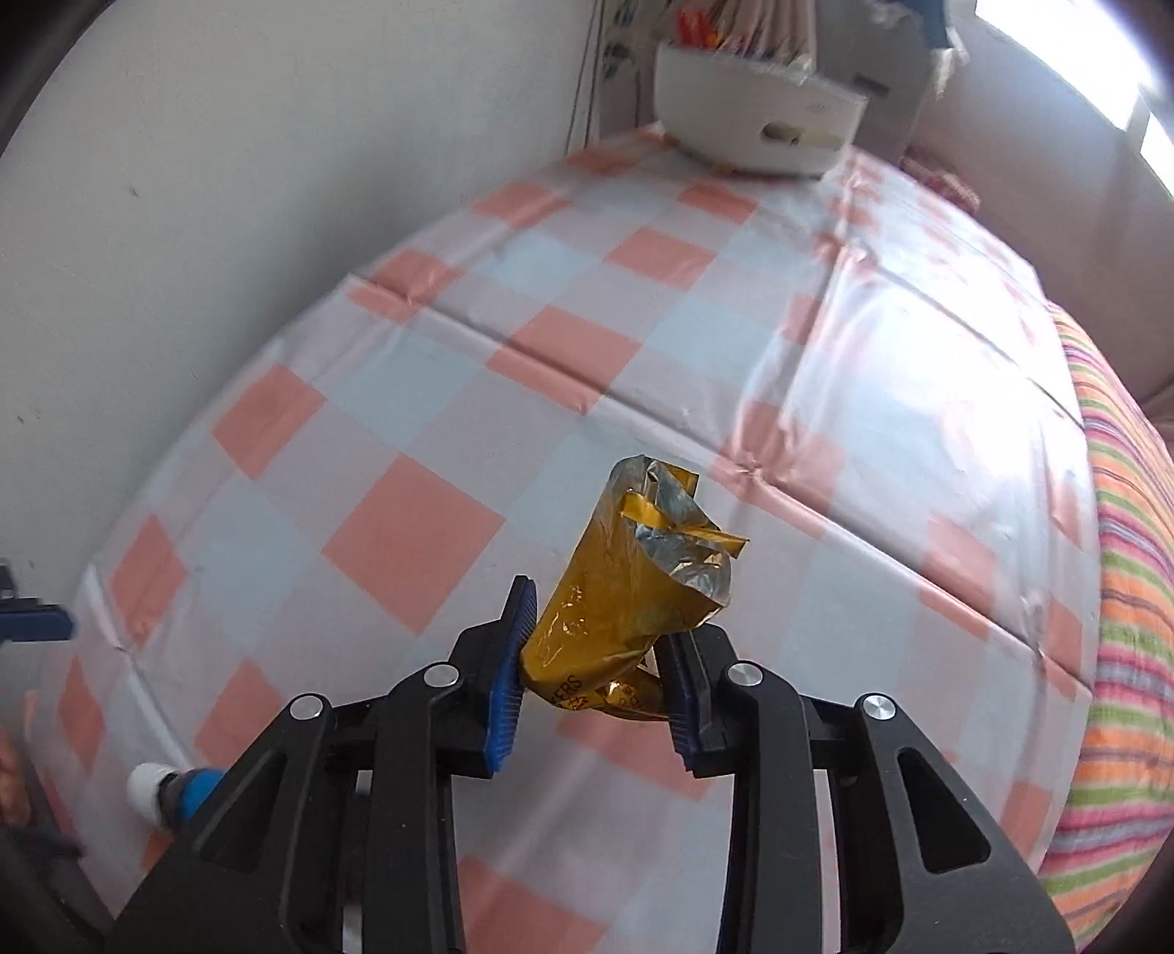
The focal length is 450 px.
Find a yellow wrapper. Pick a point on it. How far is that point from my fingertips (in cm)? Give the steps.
Where the fingertips would meet: at (593, 605), depth ≈ 12.9 cm
Yellow wrapper: at (632, 595), depth ≈ 9.7 cm
Forward = object depth − fingertip depth = 9.7 − 12.9 = -3.2 cm
Right of the fingertips ≈ 0.8 cm
Down from the fingertips ≈ -1.1 cm
Straight-line distance = √(forward² + right² + down²) = √((-3.2)² + 0.8² + (-1.1)²) = 3.5 cm
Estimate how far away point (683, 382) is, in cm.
20.4
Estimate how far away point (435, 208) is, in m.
0.454
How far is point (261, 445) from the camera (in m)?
0.177
